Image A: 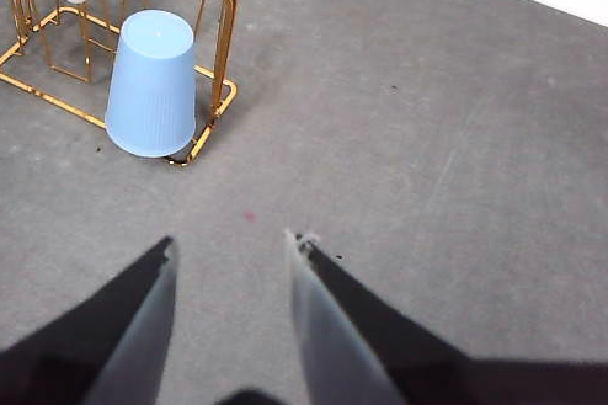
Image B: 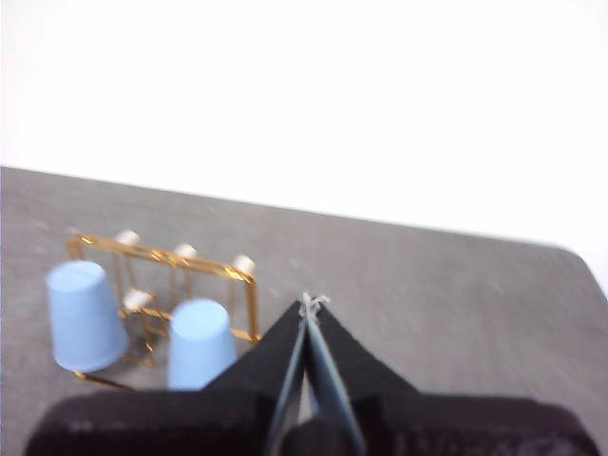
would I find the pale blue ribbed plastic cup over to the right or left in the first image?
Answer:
Left.
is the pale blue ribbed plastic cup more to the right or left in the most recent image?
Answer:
Left.
